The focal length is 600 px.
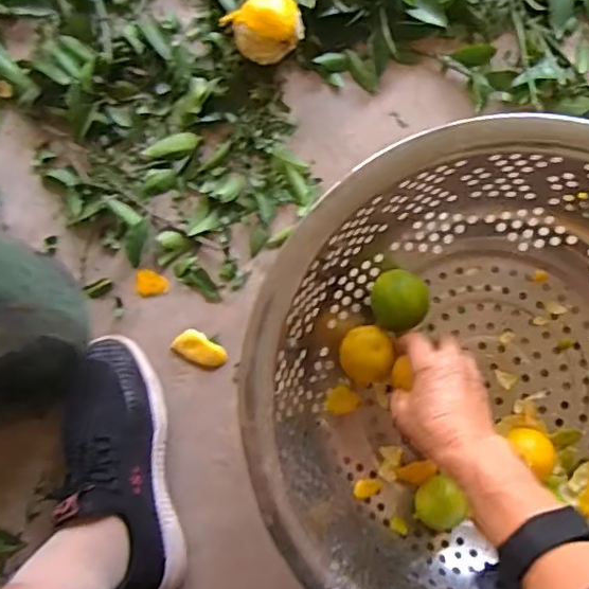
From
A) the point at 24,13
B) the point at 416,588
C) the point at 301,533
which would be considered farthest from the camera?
the point at 24,13

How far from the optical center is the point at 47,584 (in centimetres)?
44.1

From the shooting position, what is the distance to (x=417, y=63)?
60.3 cm

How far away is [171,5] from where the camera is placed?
636 millimetres

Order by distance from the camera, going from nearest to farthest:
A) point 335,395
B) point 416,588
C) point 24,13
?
point 416,588 < point 335,395 < point 24,13

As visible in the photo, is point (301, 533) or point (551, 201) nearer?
point (301, 533)

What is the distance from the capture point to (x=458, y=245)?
1.910 ft

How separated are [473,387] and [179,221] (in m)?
0.326

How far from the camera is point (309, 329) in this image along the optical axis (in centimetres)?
54.3

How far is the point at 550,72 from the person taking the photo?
1.894 ft

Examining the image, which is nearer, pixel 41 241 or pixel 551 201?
pixel 551 201

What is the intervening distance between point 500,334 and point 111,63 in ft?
1.572

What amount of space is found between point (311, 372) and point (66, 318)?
0.231 metres

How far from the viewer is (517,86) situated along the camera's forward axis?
586mm

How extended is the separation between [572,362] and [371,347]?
0.197m

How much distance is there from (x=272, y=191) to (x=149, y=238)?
0.132m

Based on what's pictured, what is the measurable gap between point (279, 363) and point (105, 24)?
417 mm

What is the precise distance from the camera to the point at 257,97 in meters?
0.610

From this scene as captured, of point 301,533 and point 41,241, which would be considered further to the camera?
point 41,241

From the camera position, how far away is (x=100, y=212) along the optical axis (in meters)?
0.608

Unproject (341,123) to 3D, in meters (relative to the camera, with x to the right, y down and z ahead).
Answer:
(0.049, -0.176, 0.611)

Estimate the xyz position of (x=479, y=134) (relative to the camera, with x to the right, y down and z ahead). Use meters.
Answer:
(0.143, -0.125, 0.459)

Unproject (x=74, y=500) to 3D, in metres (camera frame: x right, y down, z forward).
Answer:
(-0.174, 0.163, 0.483)
